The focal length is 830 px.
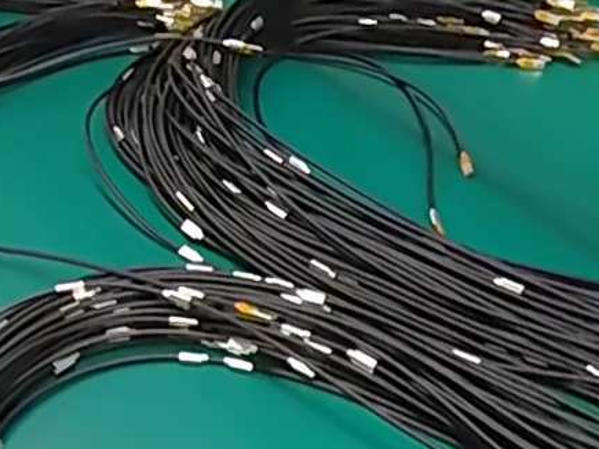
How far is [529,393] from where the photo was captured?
0.468m

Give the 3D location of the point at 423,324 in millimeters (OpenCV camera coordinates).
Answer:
(75, 61, 527)

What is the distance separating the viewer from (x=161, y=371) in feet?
1.569

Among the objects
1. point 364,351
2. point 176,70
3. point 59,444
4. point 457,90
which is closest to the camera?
point 59,444

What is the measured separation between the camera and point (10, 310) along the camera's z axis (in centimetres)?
46.4

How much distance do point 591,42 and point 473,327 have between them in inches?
17.19

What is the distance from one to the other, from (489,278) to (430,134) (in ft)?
0.626

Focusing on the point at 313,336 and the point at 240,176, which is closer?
the point at 313,336

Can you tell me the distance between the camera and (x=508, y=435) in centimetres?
46.3

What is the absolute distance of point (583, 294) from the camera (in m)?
0.549

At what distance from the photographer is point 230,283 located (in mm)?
507

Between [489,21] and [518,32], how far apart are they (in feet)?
0.101

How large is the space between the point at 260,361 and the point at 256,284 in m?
0.049

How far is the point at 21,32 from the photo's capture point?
2.364 feet

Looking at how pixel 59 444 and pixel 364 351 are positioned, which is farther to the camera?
pixel 364 351

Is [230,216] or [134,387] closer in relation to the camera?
[134,387]

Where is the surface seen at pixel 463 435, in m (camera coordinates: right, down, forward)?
(0.088, 0.115, 0.473)

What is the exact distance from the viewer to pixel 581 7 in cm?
87.2

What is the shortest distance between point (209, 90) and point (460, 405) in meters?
0.310

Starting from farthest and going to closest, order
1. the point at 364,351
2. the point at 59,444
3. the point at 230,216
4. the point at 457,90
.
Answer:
the point at 457,90, the point at 230,216, the point at 364,351, the point at 59,444

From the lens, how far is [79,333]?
477 mm

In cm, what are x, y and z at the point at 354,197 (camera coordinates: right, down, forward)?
(3.7, -1.9, 58.9)

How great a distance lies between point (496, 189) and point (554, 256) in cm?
6.7
